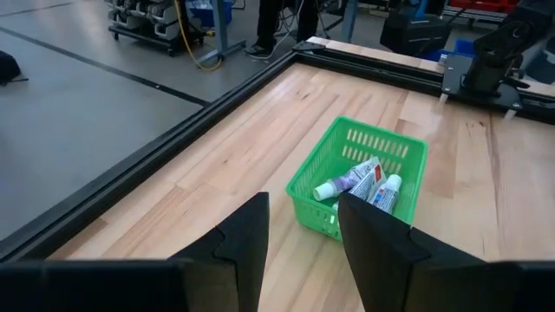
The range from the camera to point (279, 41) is 295 centimeters.
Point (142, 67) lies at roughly 259 centimeters from the camera.
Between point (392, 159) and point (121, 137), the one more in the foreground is point (392, 159).
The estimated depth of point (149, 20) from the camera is 273 centimeters.
